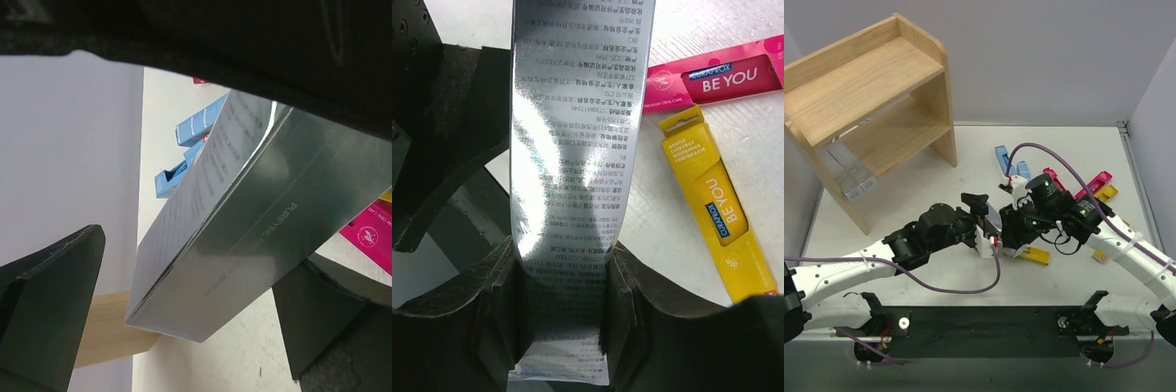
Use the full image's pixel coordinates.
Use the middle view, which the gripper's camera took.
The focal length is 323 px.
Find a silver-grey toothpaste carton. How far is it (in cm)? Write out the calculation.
Location: (582, 139)
Edge pixels: (510, 186), (627, 192)
Size in the image = sqrt((627 - 510)^2 + (192 - 186)^2) = 117 px
Real size ≈ 3.9 cm
Distance from the camera = focal length * real size / size in the image = 323 * 3.9 / 117 = 10.8 cm
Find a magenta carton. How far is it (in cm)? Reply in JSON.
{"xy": [729, 75], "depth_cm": 25.2}
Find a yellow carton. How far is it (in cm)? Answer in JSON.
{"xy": [715, 204], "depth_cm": 27.2}
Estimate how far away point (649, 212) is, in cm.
32.2
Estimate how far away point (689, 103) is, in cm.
26.0
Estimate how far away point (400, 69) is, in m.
0.127
